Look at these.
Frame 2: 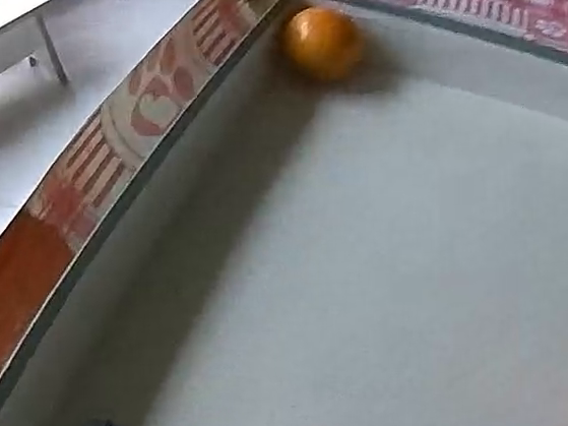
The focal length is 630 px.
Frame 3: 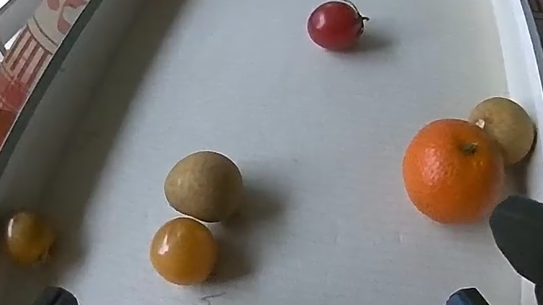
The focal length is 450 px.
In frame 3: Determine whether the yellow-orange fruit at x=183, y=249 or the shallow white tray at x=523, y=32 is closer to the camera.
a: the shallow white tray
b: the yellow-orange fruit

b

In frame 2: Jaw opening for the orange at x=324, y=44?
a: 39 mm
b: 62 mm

a

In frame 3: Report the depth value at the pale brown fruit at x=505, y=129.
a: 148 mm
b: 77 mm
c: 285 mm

a

